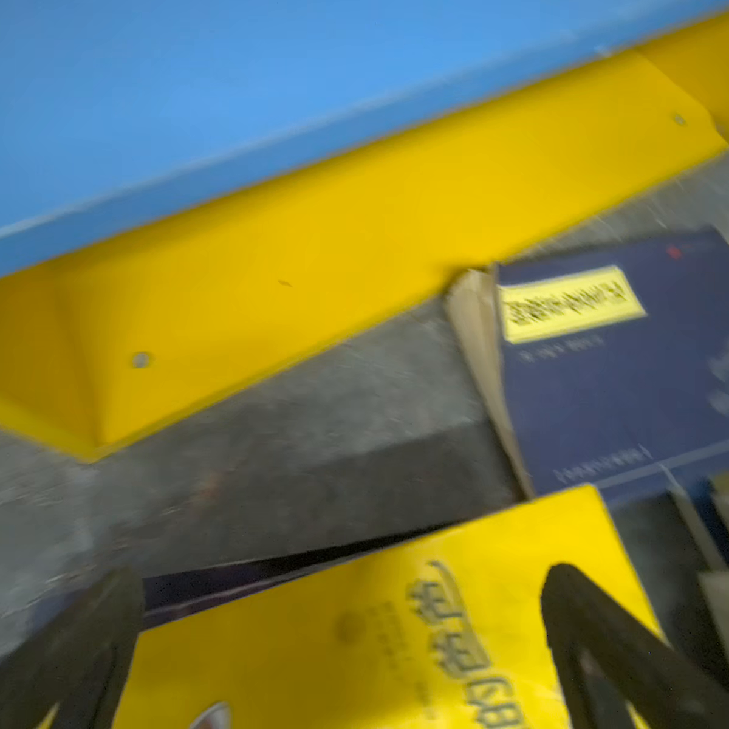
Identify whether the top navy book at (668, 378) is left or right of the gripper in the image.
right

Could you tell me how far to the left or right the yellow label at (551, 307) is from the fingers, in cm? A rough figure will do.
13 to the right

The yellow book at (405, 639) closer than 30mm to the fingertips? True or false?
False.

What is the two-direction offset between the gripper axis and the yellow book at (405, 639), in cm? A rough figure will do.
3 to the right; 5 down

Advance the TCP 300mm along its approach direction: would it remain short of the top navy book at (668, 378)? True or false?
False.

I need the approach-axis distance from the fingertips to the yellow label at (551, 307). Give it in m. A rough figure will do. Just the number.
0.16

